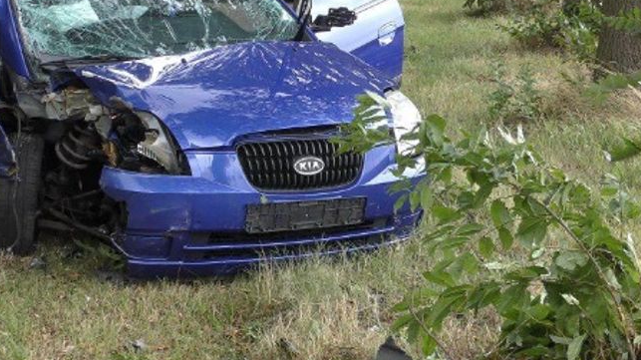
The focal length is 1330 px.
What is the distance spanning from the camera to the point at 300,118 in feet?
20.2

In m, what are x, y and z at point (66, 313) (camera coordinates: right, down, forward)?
(-1.09, 0.57, 5.69)

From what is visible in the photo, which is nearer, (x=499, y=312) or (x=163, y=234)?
(x=499, y=312)

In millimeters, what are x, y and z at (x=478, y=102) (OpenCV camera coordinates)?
(1334, -659, 11289)

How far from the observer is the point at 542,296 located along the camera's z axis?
3.92 meters

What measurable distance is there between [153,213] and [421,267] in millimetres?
1251

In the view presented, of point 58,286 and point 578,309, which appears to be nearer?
point 578,309

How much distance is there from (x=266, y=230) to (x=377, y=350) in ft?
4.19

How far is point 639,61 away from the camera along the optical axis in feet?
34.5

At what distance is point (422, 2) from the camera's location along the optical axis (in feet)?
85.8

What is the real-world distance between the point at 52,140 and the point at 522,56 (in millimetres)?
9853

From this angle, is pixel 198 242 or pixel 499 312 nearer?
pixel 499 312

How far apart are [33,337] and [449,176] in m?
2.50

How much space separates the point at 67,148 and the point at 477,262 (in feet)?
9.77

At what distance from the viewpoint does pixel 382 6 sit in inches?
395

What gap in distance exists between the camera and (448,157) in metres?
3.51

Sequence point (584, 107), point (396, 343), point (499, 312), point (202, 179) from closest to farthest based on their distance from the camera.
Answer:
point (499, 312), point (396, 343), point (202, 179), point (584, 107)

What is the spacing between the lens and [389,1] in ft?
33.4

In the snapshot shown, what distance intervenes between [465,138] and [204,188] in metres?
2.41

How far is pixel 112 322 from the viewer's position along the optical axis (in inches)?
220

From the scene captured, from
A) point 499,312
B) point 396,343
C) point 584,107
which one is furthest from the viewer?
point 584,107

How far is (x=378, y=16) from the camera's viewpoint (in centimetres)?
989

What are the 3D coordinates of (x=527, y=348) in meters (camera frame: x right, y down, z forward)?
(0.62, 0.50, 3.98)
